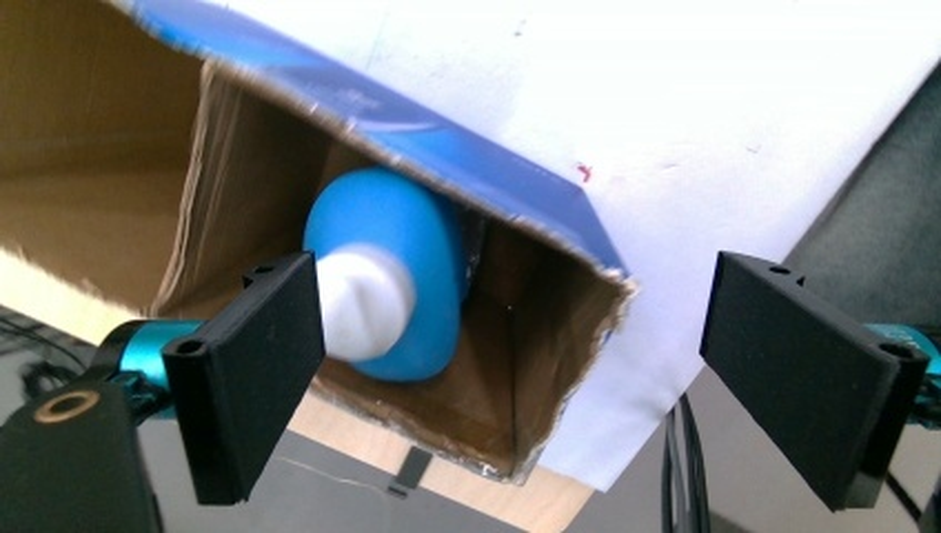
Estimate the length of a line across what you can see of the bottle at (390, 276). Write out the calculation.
Actual size ≈ 7.8 cm
Endpoints: (369, 170), (411, 379)
Apparent size = √((411 - 369)² + (379 - 170)²) = 213 px
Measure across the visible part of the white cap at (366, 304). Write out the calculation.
Actual size ≈ 3.3 cm
Endpoints: (366, 245), (366, 358)
Apparent size = 358 - 245 = 113 px
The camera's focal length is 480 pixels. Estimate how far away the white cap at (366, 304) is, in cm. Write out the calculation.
Distance from the camera = focal length · actual size / apparent size = 480 · 3.3 / 113 = 14.0 cm
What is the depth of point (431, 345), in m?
0.170
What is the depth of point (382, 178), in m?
0.158
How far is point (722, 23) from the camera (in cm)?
27.3
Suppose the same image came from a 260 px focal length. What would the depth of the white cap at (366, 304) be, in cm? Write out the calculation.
Distance from the camera = focal length · actual size / apparent size = 260 · 3.3 / 113 = 7.6 cm
